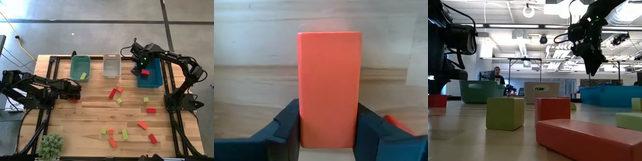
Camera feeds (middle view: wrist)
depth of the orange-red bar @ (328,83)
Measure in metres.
0.075 m, roughly.
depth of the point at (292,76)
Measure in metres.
0.099 m, roughly.
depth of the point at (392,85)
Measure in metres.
0.099 m, roughly.
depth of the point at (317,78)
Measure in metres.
0.075 m, roughly.
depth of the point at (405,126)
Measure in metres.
0.107 m, roughly.
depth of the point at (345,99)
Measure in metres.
0.077 m, roughly.
